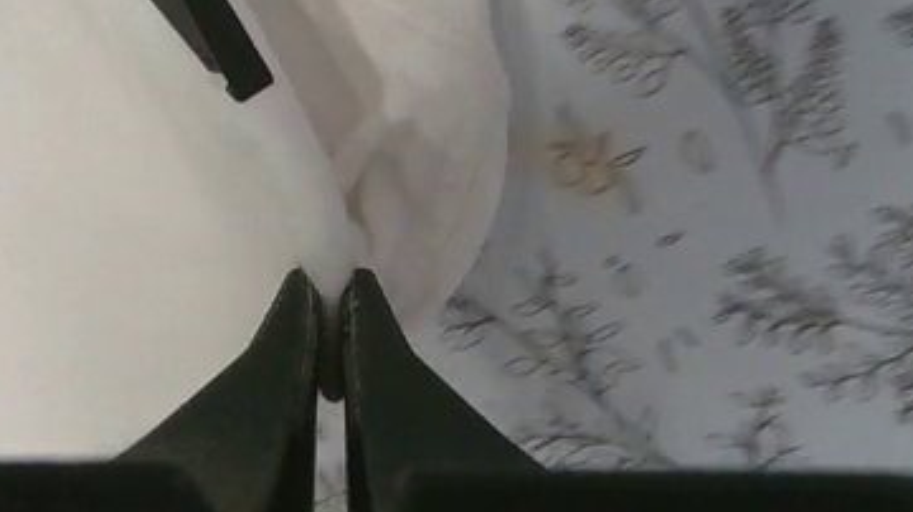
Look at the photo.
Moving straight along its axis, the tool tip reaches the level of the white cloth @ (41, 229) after 0.027 m.
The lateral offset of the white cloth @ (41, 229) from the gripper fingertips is 0.054 m to the left.
